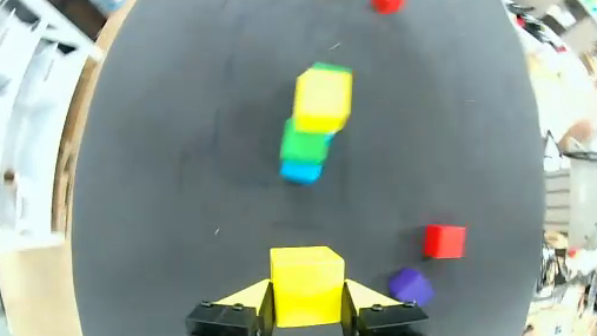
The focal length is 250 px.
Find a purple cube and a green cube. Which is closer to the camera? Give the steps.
Purple cube: pixel (409, 287), depth ~ 20.1 cm
Green cube: pixel (302, 147), depth ~ 17.8 cm
Compare the depths: 17.8 < 20.1
Answer: green cube
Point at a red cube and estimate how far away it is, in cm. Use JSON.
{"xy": [445, 239], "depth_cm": 20.5}
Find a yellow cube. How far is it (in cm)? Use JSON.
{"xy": [307, 272], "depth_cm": 10.3}
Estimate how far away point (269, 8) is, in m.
0.249
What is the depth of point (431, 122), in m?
0.244
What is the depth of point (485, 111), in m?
0.249
